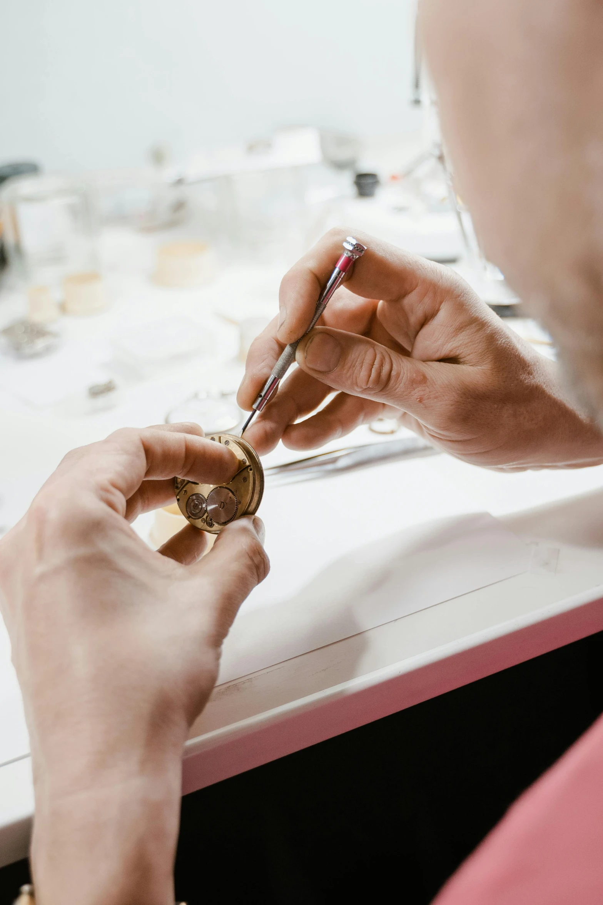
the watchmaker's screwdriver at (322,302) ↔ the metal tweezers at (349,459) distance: 0.098m.
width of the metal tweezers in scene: 0.011m.
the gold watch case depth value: 0.389m.
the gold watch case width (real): 0.038m.
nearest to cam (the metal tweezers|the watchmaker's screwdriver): The watchmaker's screwdriver.
